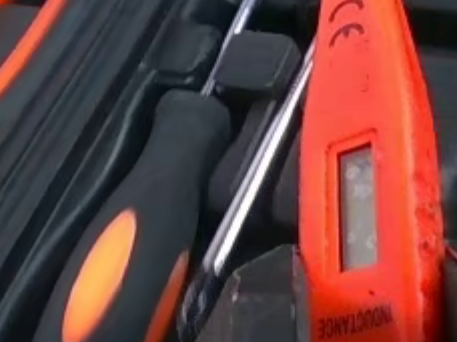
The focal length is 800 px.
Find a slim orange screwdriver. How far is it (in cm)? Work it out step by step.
Position in the image: (367, 207)
Opposite edges: (300, 215), (442, 210)
Size in the image = √((442 − 300)² + (215 − 210)²) = 142 px
Real size ≈ 1.8 cm
Depth = focal length × real size / size in the image = 800 × 1.8 / 142 = 10.1 cm
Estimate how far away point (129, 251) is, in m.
0.158
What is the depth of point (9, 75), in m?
0.188
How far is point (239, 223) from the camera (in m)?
0.165
